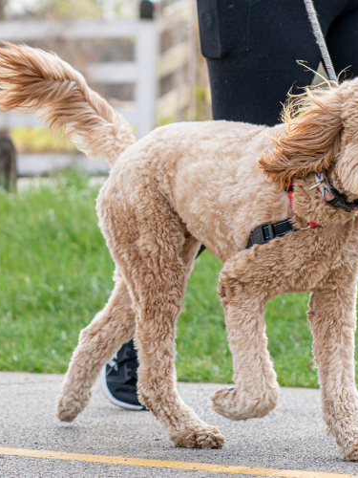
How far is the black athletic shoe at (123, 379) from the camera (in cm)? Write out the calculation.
Edge pixels: (131, 339), (143, 410)
Real size parallel to the image plane ≈ 30.4 cm
Size in the image = sqrt((143 - 131)^2 + (410 - 339)^2) = 72 px
Focal length ≈ 1650 px
Depth = focal length * real size / size in the image = 1650 * 30.4 / 72 = 696.7 cm
